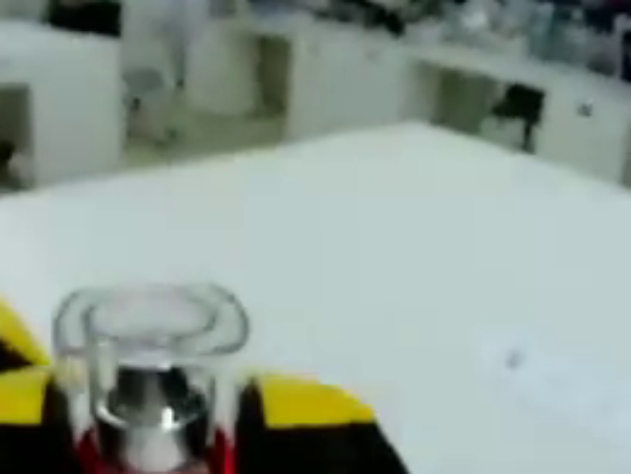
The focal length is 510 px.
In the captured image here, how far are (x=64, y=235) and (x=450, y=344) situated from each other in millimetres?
357

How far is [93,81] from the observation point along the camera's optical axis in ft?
6.208

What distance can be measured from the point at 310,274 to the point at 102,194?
26.6 centimetres

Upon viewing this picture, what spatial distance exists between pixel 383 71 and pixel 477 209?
2.193 metres

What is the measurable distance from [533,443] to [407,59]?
2.498 meters

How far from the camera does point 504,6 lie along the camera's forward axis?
4388mm

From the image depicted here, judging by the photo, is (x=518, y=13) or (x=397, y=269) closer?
(x=397, y=269)

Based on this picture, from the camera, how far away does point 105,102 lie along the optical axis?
1.975 m

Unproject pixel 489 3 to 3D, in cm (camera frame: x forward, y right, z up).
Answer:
(445.8, 182.8, 211.0)

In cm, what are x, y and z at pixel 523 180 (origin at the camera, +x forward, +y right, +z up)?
(75.8, 33.1, 7.4)

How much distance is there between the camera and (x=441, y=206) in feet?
2.047

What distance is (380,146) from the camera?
839 millimetres

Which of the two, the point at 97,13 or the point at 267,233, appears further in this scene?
the point at 97,13

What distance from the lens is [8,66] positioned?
1.588 metres

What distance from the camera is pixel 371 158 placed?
0.772 metres

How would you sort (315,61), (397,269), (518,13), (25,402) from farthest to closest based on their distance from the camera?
1. (518,13)
2. (315,61)
3. (397,269)
4. (25,402)

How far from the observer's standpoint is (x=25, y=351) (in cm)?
16.7

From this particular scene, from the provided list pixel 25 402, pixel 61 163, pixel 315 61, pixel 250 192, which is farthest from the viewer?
pixel 315 61

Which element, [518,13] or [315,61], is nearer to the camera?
[315,61]

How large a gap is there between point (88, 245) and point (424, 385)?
315 millimetres

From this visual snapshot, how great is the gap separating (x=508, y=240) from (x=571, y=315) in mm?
147

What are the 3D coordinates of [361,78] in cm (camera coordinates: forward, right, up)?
(275.6, 27.9, 85.4)

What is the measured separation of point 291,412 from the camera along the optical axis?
9.4 cm
